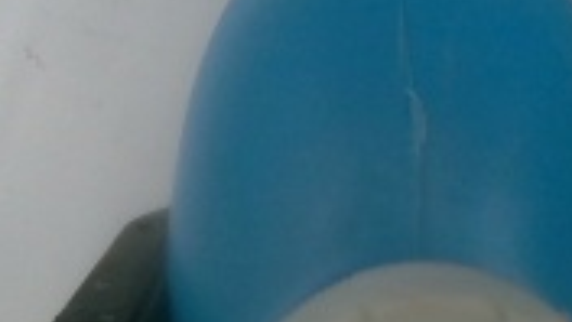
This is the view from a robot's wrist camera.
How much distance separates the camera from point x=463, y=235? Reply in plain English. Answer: Estimated at 72 mm.
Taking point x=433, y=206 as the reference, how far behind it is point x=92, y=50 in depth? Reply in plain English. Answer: Point x=92, y=50 is 159 mm farther back.
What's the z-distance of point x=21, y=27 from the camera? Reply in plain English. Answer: It's about 234 mm away.
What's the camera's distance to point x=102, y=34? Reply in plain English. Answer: Estimated at 231 mm.
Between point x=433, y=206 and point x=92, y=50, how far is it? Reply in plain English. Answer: They're about 181 mm apart.
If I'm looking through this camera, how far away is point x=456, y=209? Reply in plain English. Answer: Approximately 73 mm.
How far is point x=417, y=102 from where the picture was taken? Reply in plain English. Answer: Roughly 77 mm from the viewpoint.
